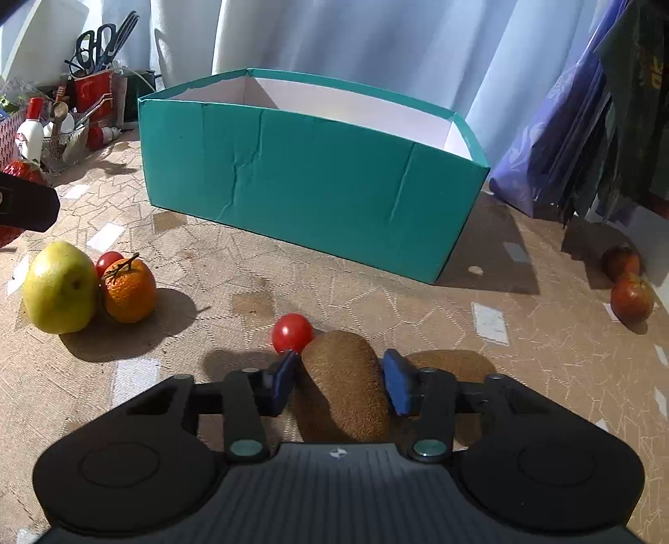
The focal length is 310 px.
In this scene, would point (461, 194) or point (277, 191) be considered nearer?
point (461, 194)

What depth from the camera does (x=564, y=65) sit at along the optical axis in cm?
35.3

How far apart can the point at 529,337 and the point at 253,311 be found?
8.87 inches

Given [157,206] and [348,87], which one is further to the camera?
[348,87]

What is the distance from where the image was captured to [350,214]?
225mm

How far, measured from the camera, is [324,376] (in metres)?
0.12

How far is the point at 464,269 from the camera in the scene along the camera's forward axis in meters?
0.28

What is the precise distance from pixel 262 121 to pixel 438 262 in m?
0.17

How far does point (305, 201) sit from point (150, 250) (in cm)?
13.6

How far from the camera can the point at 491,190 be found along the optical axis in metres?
0.42

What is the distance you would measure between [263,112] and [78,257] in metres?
0.15

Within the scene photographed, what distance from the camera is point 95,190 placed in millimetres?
273

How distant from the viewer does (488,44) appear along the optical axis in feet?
1.27

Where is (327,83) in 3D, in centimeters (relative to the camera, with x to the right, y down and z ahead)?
(-1.4, -25.2, 33.7)

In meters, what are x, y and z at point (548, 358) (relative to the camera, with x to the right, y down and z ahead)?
(0.180, 0.065, 0.217)

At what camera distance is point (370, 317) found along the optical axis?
0.22 metres

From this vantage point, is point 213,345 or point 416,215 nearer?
point 213,345

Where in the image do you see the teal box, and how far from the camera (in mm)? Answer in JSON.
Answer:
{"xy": [310, 184], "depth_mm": 216}
